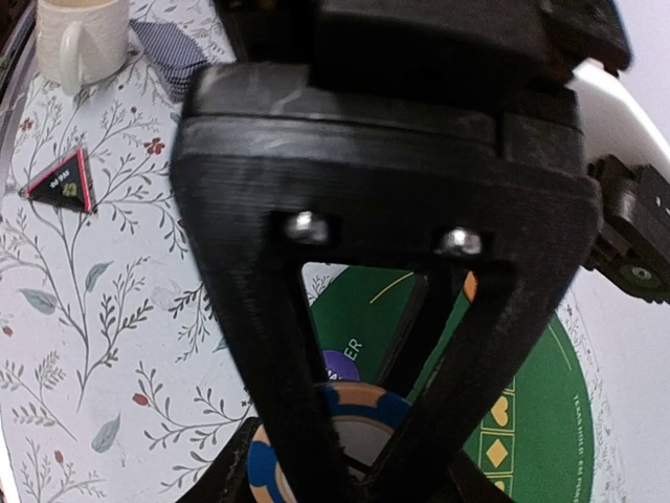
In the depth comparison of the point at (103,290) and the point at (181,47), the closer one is the point at (103,290).
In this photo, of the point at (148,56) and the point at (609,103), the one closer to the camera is the point at (609,103).
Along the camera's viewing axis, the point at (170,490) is 170 millimeters out.
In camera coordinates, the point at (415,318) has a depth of 96 millimeters.
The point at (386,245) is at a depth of 47 millimeters.
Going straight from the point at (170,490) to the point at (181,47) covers 389 millimeters.
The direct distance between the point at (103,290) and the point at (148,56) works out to 228 millimeters.
